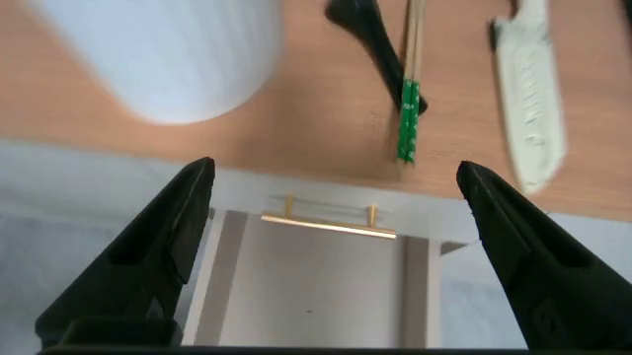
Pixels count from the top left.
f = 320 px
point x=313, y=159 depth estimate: 0.26 meters
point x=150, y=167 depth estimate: 0.32 meters
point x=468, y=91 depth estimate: 0.29 meters
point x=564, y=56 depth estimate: 0.31 meters
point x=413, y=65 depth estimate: 0.30 meters
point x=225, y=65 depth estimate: 0.23 meters
